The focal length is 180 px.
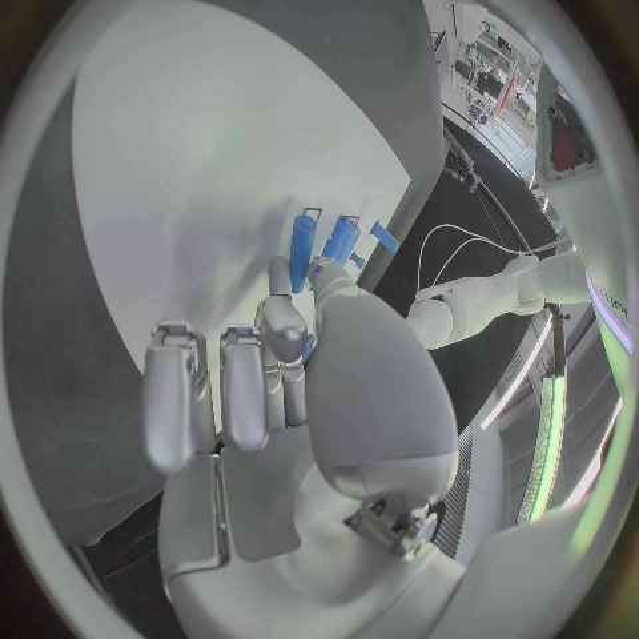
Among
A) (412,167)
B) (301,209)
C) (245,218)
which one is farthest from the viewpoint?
(412,167)

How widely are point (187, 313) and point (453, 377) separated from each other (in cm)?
120.4

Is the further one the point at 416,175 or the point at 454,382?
the point at 454,382

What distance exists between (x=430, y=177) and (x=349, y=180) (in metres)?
0.428

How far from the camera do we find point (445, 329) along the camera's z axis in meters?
0.299

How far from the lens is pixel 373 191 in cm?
17.8

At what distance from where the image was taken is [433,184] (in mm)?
446

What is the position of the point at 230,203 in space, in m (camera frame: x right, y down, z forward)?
(-0.041, -0.046, 0.077)

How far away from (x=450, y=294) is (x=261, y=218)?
0.386m

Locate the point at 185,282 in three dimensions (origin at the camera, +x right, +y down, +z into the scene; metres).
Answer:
(-0.069, -0.015, 0.082)

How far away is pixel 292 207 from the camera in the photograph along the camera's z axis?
0.363ft

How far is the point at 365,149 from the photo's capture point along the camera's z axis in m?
0.125

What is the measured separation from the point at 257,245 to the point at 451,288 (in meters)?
0.396

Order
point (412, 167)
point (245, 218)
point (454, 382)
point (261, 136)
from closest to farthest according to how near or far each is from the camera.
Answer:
point (261, 136), point (245, 218), point (412, 167), point (454, 382)

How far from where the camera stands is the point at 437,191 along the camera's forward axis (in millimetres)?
516

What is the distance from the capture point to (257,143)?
67 millimetres

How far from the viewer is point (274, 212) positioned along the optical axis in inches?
4.06

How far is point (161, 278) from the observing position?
0.069m

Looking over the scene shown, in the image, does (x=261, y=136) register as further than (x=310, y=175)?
No

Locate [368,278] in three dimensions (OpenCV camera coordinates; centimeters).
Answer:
(15.6, -8.8, 48.4)

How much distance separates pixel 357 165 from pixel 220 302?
14.2cm

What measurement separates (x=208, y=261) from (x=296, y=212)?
6.4 cm

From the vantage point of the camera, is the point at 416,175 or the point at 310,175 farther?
the point at 416,175
